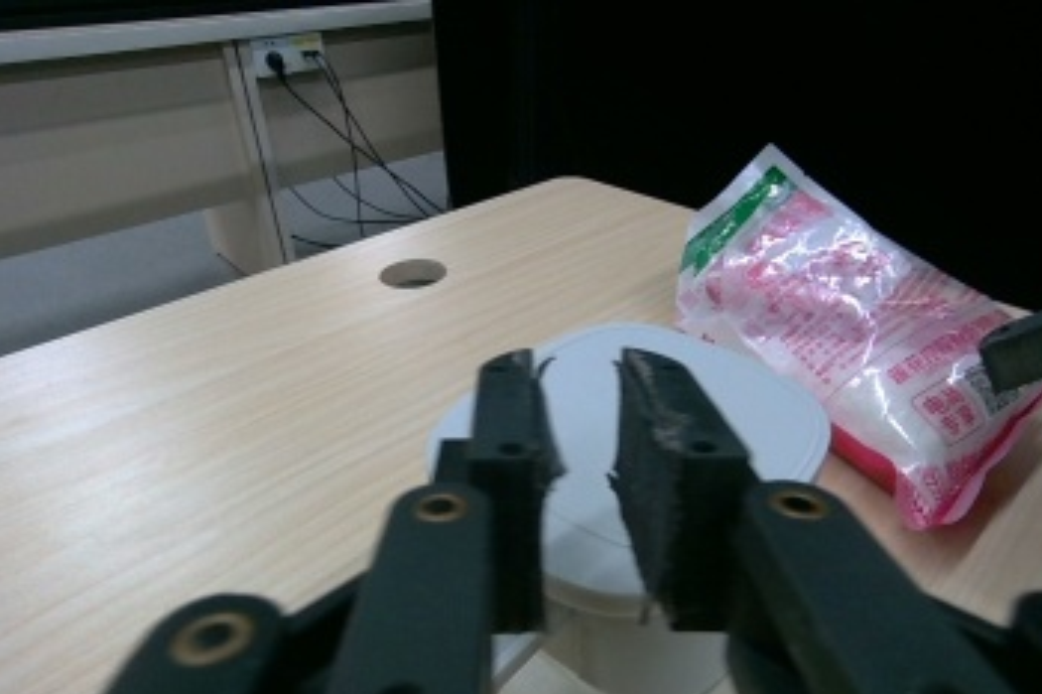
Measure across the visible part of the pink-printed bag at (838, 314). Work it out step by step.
Actual size ~ 19.4 cm
Endpoints: (710, 203), (1000, 455)
Apparent size = sqrt((1000 - 710)**2 + (455 - 203)**2) = 384 px
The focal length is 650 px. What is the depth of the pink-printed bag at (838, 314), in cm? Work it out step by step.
Depth = focal length * actual size / apparent size = 650 * 19.4 / 384 = 32.8 cm
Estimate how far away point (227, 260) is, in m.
1.996
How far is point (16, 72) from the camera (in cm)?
121.6
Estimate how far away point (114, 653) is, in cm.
21.8
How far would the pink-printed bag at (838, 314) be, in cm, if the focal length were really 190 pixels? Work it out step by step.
Depth = focal length * actual size / apparent size = 190 * 19.4 / 384 = 9.6 cm
